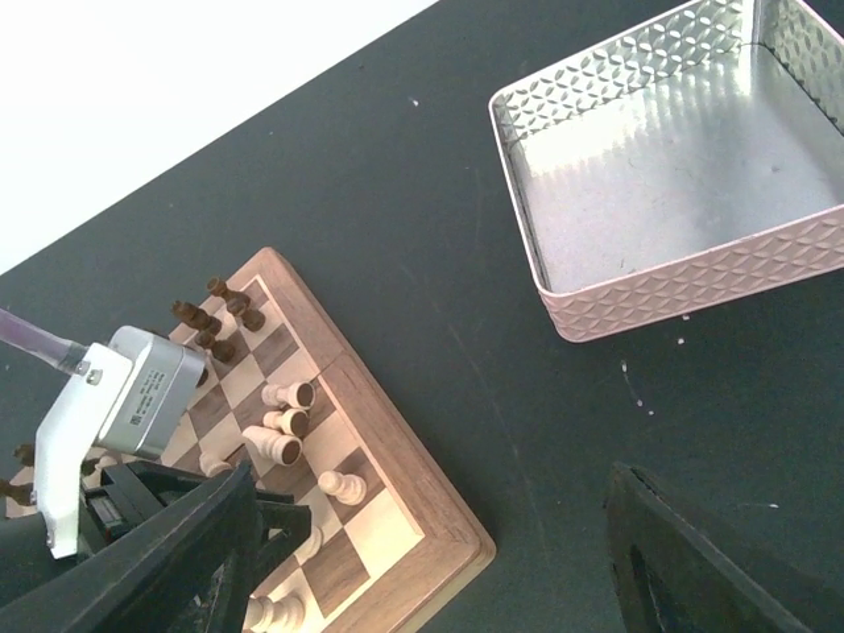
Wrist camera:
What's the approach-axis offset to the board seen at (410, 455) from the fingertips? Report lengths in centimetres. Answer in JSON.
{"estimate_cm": 13.8}
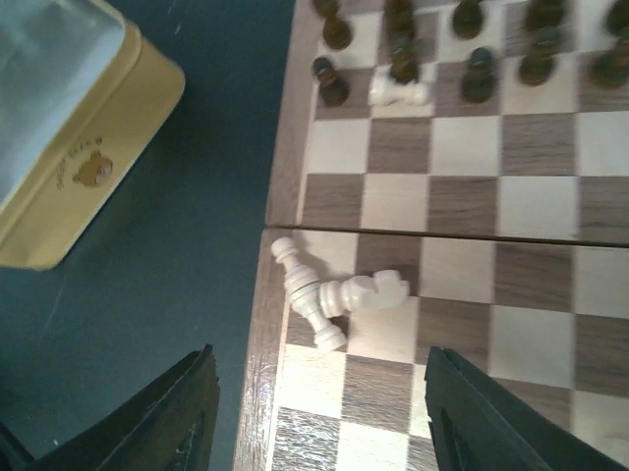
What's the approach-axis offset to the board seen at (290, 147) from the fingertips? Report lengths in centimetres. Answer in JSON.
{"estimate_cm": 13.7}
